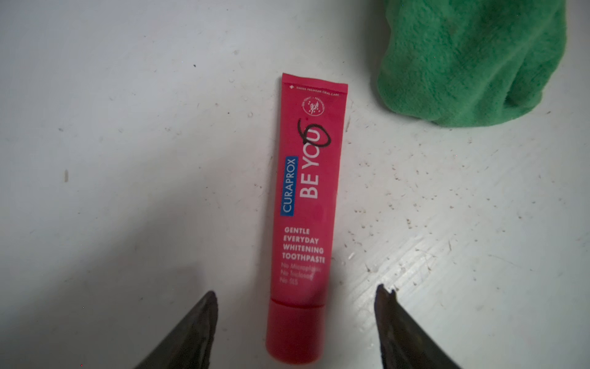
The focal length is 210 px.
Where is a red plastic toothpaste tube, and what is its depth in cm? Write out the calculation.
Location: (306, 208)
Opposite edges: (274, 217), (334, 223)
Apparent size = √((334 − 274)² + (223 − 217)²) = 60 px
Actual size ≈ 3.4 cm
Distance from the camera = focal length × actual size / apparent size = 210 × 3.4 / 60 = 11.9 cm
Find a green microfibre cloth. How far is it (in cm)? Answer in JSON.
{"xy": [472, 61], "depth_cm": 9.7}
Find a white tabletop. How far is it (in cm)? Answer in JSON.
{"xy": [127, 128], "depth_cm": 13.8}
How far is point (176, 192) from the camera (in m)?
0.129
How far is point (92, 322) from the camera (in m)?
0.117
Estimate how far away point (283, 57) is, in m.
0.143
